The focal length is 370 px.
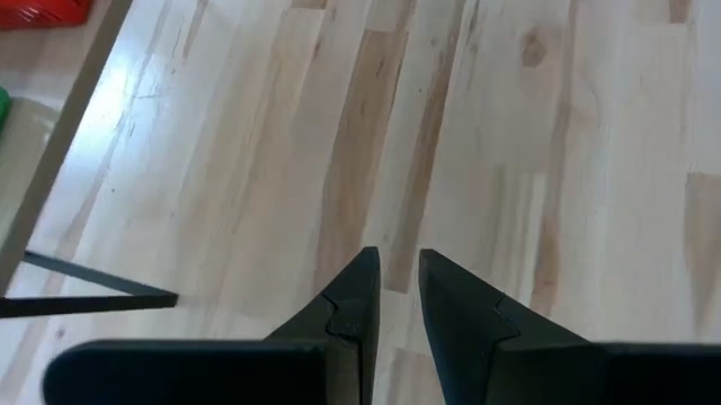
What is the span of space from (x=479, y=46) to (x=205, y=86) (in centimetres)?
26.2

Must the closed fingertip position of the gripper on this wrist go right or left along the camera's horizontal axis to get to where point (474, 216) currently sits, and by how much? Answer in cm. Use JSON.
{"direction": "right", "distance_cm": 7.7}

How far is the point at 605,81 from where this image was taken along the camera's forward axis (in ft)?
0.952

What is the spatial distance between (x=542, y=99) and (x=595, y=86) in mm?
42

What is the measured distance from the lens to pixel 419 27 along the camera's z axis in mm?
332

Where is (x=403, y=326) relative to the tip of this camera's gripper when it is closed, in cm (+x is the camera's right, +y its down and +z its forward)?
(2.1, 7.2, 16.4)

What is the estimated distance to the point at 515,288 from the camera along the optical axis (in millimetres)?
266

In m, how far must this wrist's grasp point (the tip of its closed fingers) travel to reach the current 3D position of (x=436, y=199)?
0.190

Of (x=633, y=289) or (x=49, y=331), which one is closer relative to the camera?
(x=633, y=289)

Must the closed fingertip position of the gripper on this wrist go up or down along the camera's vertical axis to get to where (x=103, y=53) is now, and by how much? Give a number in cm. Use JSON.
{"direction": "up", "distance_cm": 10.7}

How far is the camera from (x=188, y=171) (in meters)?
0.339

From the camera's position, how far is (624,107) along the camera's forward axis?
11.13 inches

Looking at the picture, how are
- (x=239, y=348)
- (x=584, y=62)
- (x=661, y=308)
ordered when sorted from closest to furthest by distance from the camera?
(x=239, y=348) → (x=661, y=308) → (x=584, y=62)

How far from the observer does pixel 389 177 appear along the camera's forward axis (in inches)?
11.95

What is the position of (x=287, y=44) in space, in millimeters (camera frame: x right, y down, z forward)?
(-73, -157, 353)

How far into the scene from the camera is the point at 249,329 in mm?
294

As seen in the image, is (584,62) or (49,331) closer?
(584,62)

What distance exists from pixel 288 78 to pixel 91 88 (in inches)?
6.72

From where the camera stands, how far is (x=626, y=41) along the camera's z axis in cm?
29.5

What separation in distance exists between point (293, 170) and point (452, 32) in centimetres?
18.9

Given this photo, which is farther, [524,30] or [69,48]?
[524,30]

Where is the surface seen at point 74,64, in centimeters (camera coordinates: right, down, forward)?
(-15.9, -7.8, 19.9)

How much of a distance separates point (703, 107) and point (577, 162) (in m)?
0.101

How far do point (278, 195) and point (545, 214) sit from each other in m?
0.216

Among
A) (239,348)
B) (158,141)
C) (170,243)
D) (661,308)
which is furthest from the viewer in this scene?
(158,141)

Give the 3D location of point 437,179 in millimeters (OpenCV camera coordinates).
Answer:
(60, -21, 296)

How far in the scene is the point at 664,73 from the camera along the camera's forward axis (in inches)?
11.16
